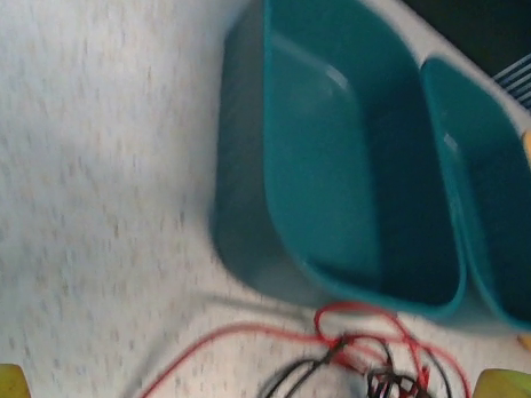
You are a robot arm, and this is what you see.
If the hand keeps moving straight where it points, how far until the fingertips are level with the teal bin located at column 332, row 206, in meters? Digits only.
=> 0.234
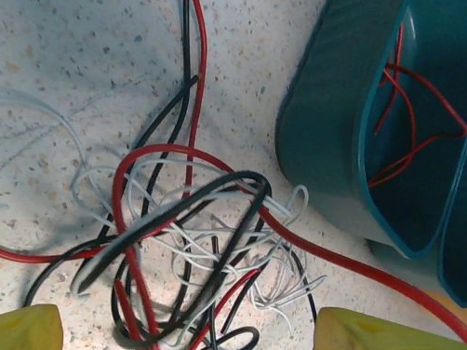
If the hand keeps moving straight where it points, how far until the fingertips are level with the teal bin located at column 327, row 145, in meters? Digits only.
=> 0.128
